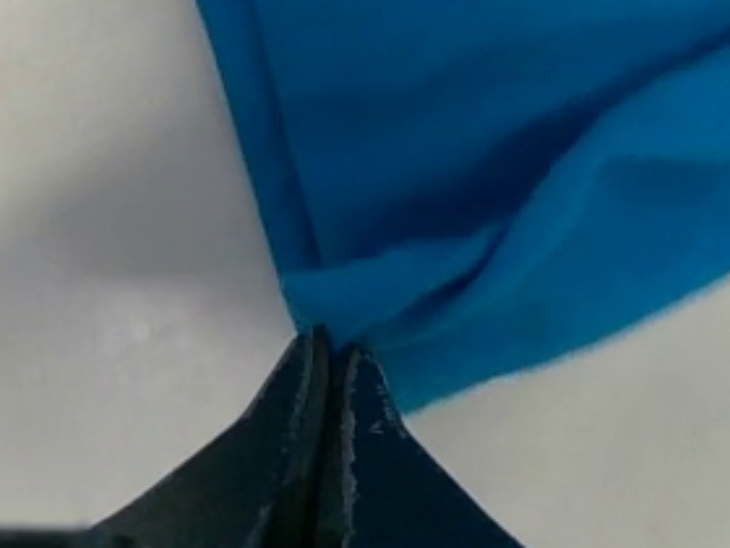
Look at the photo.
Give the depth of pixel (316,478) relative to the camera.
9.5 cm.
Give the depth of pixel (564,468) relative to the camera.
22.9 cm.
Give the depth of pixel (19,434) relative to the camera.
20.4 cm.
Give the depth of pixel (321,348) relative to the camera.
14.1 cm.
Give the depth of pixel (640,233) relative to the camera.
20.9 cm.
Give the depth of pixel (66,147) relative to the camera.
18.7 cm.
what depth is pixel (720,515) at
24.1 cm.
